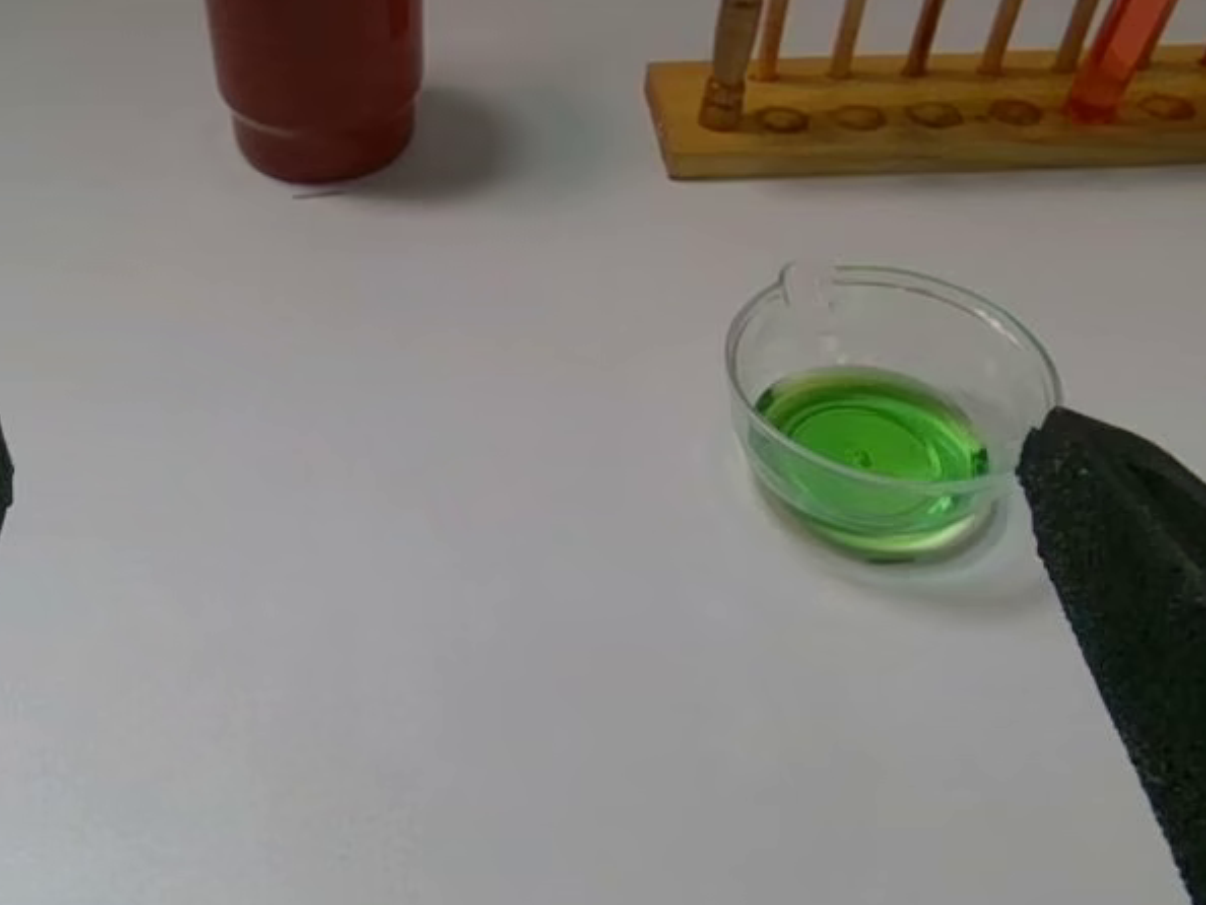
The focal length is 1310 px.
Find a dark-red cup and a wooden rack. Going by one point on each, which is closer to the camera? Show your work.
Dark-red cup: at (309, 13), depth ≈ 43.7 cm
Wooden rack: at (770, 114), depth ≈ 49.4 cm
Compare the depths: 43.7 < 49.4
Closer: dark-red cup
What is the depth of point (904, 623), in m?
0.346
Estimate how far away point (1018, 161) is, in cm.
48.4
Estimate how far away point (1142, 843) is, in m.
0.301
